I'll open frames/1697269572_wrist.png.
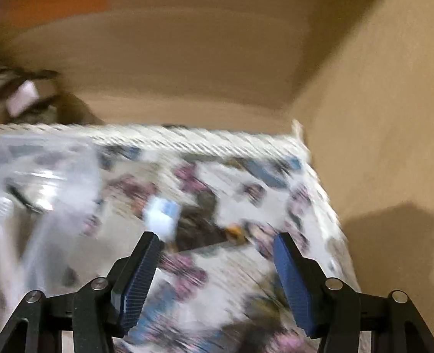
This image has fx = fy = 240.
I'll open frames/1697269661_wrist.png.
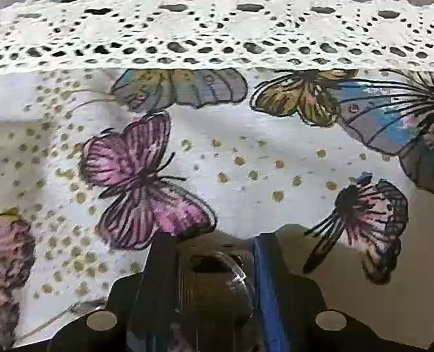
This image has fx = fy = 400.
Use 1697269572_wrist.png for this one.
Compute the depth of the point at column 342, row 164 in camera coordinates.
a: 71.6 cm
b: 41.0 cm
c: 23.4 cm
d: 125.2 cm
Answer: c: 23.4 cm
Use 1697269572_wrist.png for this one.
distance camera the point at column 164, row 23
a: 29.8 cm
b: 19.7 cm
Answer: a: 29.8 cm
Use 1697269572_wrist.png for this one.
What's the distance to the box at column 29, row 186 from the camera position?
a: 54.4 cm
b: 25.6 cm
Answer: b: 25.6 cm
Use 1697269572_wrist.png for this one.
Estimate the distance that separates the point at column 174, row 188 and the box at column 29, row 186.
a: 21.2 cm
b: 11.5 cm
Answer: a: 21.2 cm
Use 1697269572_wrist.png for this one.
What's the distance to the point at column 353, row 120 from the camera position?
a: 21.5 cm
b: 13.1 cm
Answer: a: 21.5 cm
